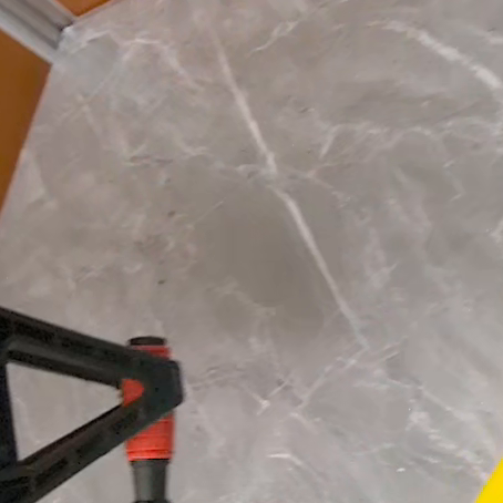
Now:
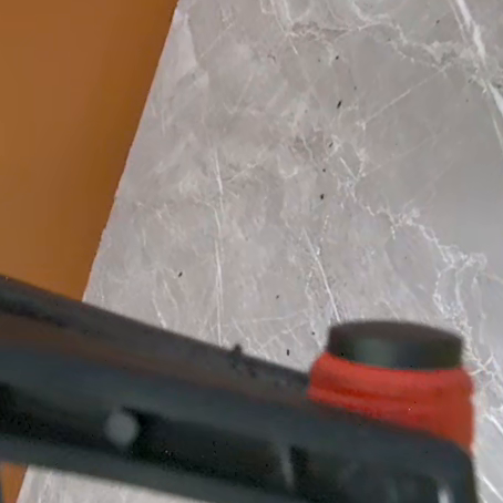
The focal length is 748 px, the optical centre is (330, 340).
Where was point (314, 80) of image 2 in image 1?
[149, 197]
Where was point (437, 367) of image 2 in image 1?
moved
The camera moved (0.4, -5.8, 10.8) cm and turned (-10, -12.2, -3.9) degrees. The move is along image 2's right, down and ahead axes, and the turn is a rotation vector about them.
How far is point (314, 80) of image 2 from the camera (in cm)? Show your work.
Same point in image 1: (149, 197)
Lens distortion: small, but non-square pixels can throw off triangulation
Estimated depth ~ 44.9 cm
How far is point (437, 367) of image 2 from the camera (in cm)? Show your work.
Same point in image 1: it moved, so can't triangulate
Estimated depth ~ 7.3 cm
